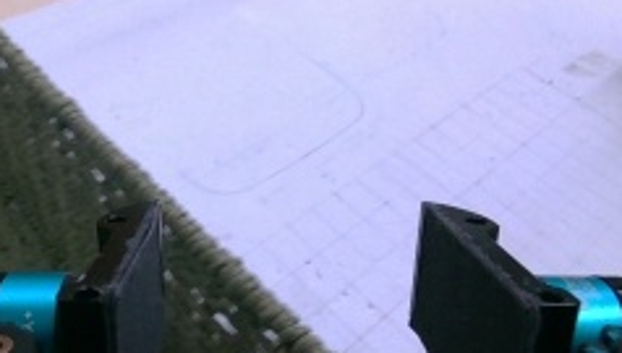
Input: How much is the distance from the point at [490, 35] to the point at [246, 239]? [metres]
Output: 0.298 meters
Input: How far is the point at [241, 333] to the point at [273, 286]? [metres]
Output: 0.130 meters
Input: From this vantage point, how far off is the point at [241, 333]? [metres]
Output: 0.156 meters
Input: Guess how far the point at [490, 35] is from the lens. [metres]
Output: 0.492 meters
